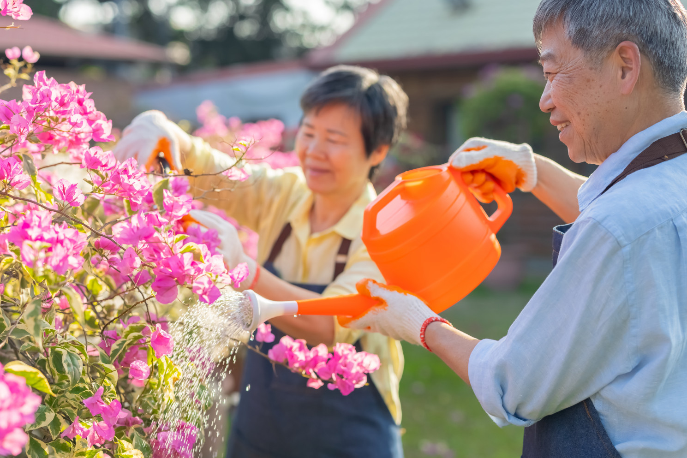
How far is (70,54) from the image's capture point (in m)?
13.1

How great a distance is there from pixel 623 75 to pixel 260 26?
2338 centimetres

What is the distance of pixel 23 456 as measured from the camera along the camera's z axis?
1279mm

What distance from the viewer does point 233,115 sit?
13966 millimetres

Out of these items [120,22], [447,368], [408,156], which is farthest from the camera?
[120,22]

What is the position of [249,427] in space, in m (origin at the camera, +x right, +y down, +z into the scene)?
(-0.27, 0.57, 2.03)

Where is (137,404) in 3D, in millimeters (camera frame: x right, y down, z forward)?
(-369, 314, 1262)

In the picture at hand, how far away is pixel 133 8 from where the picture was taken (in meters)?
22.9

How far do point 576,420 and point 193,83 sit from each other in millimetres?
13727

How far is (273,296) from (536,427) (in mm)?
715

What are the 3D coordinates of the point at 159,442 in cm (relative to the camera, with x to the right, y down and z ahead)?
(-33, 38, 127)

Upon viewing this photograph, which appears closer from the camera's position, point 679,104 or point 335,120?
point 679,104

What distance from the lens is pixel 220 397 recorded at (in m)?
2.23

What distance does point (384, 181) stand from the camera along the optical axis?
8015mm

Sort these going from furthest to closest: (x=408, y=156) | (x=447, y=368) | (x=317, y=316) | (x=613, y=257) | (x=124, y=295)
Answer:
(x=408, y=156) > (x=447, y=368) > (x=317, y=316) > (x=124, y=295) > (x=613, y=257)

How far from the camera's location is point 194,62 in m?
23.8

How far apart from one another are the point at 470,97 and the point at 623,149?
24.3 feet

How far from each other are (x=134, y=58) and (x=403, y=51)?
270 inches

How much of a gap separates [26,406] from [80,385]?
1.21ft

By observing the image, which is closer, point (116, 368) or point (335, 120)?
point (116, 368)

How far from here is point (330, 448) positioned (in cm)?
192

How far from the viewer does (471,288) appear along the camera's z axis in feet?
5.43
